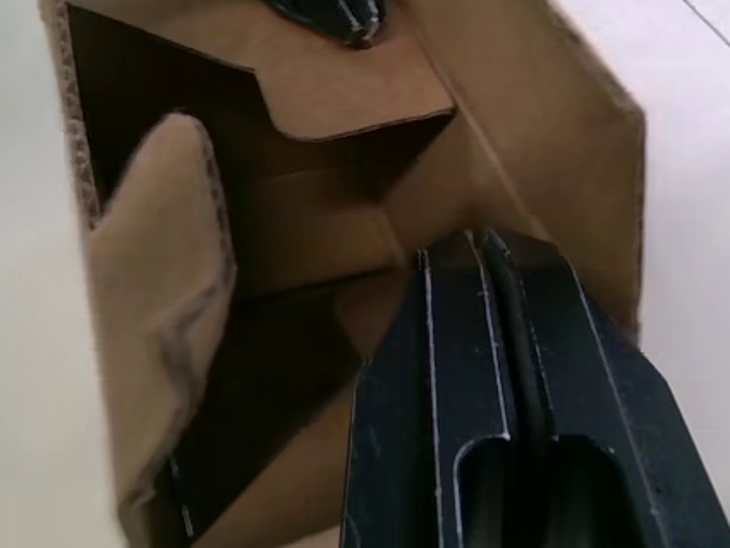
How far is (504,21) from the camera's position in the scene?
0.328 feet

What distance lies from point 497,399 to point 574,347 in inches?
0.41

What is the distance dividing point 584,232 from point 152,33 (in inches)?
3.25

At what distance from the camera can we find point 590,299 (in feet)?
0.235

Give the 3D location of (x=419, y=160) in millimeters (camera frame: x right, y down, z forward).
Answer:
(11, -22, 129)

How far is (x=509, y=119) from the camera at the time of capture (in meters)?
0.102

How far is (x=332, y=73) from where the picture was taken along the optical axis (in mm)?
116

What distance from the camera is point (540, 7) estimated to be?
3.59 inches

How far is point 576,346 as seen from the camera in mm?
66

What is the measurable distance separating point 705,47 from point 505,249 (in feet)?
0.725

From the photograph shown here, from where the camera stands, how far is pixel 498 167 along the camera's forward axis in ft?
0.350

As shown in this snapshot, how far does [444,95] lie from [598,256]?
0.158 ft

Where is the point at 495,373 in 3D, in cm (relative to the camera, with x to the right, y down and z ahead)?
(1.3, 0.9, 6.4)

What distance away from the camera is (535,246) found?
81mm

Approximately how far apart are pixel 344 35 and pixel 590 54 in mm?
47

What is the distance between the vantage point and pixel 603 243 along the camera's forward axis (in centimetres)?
8.0

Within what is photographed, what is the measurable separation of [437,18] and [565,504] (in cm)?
8.5

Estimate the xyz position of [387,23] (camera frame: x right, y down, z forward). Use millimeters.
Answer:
(4, -46, 120)
